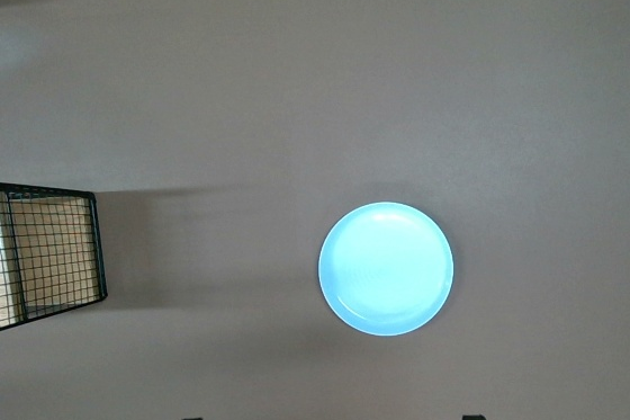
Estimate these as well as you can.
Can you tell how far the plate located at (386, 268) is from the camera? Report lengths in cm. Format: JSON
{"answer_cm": 61.1}
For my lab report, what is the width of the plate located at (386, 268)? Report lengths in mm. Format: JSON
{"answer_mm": 186}
